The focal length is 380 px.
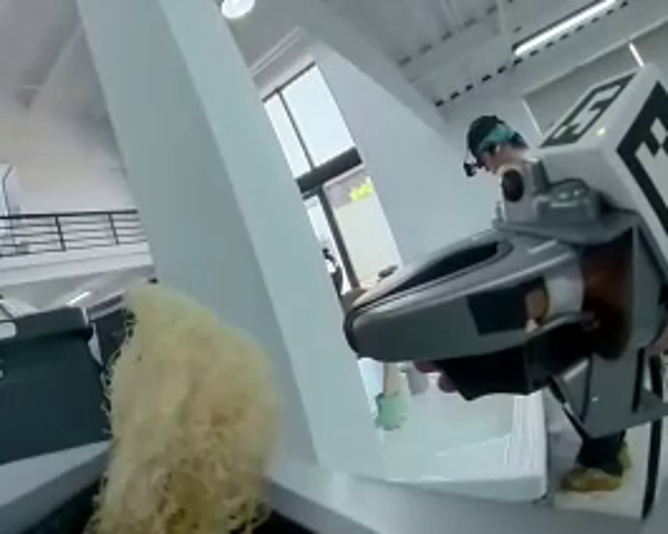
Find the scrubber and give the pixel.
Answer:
(177, 439)

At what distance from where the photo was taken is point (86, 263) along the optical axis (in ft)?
16.875

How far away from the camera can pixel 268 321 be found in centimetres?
56.2

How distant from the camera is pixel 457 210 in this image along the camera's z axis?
537.2cm

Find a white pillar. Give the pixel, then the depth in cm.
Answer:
(197, 152), 57.4 cm

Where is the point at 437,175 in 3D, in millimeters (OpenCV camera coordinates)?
(1426, -1211, 5422)

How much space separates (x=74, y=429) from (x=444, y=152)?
5.497m

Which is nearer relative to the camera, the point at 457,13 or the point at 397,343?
the point at 397,343

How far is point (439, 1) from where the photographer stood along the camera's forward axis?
2.891 metres

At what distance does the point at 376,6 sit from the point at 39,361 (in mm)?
3104

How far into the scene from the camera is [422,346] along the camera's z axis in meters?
0.182

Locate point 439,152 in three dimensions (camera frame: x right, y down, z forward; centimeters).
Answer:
(147.0, -150.1, 535.6)

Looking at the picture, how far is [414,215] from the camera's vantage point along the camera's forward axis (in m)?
5.643

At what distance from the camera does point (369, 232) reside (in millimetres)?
6361

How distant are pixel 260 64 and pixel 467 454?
20.541 ft

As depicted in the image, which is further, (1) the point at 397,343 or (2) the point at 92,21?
(2) the point at 92,21

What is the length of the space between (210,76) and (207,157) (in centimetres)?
16.8

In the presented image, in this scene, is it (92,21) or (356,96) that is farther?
(356,96)

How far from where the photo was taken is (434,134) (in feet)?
17.516
